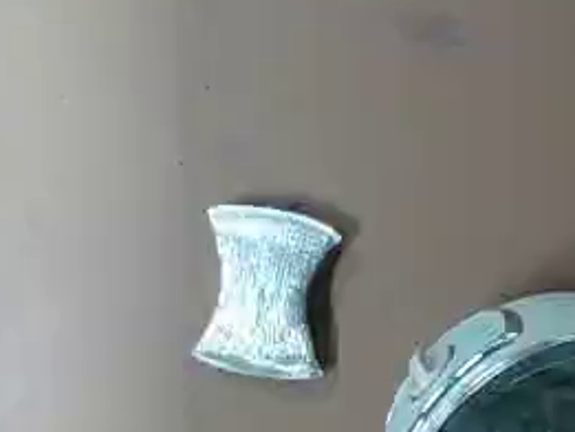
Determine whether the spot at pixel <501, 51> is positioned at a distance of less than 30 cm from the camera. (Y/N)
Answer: N
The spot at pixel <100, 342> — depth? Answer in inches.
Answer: 25 in
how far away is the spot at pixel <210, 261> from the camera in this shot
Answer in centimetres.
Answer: 62 cm
